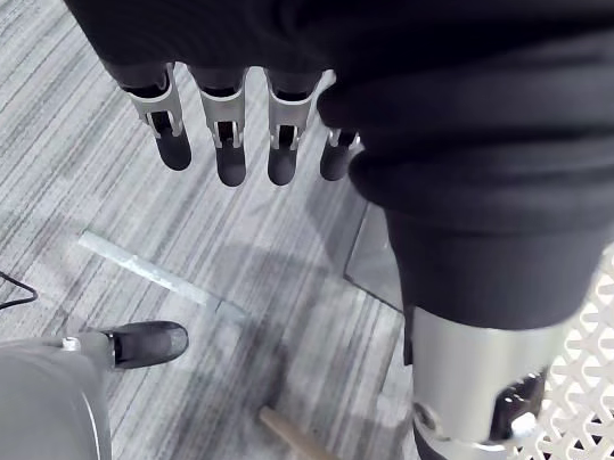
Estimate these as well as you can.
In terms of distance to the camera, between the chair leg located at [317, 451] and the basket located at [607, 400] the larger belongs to the chair leg.
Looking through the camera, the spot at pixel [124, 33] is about 7 cm away.
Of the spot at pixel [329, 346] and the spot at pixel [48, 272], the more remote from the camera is the spot at pixel [329, 346].
